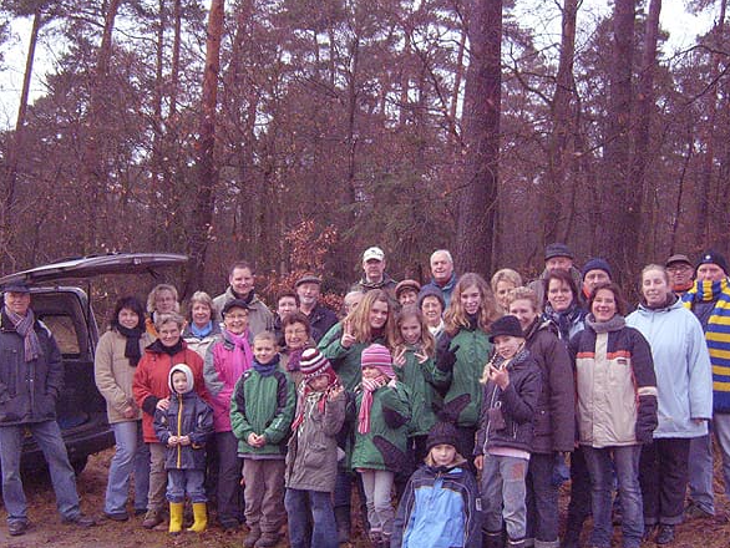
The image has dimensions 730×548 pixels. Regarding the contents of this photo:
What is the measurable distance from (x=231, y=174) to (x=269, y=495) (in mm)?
10362

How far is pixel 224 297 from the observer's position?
7.68 metres

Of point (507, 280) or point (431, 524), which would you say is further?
point (507, 280)

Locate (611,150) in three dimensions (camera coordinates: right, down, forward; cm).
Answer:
(402, -203, 1395)

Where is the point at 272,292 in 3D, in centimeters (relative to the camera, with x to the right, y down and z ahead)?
(-169, 33, 1510)

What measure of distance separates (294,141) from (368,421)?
37.2 ft

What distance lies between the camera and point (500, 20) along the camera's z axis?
33.5 ft

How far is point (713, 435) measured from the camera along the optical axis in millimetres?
7075

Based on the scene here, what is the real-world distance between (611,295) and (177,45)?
49.8 ft

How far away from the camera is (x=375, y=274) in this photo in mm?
7457

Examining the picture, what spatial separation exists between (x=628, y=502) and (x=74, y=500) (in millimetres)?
4512

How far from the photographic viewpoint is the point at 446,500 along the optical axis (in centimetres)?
546

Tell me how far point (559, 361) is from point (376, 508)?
1.62 m

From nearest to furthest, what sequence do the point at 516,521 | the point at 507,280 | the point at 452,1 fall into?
1. the point at 516,521
2. the point at 507,280
3. the point at 452,1

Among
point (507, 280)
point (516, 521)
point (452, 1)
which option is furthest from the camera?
point (452, 1)

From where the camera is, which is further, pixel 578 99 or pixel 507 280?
pixel 578 99

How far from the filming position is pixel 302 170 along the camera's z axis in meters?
17.3

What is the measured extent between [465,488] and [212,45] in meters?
11.3

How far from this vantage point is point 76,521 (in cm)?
697

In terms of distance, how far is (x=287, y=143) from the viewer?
639 inches

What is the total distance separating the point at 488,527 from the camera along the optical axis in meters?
5.72

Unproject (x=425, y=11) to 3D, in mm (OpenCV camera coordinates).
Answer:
(1279, -5604, 18017)

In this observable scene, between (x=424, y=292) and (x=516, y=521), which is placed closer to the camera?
(x=516, y=521)
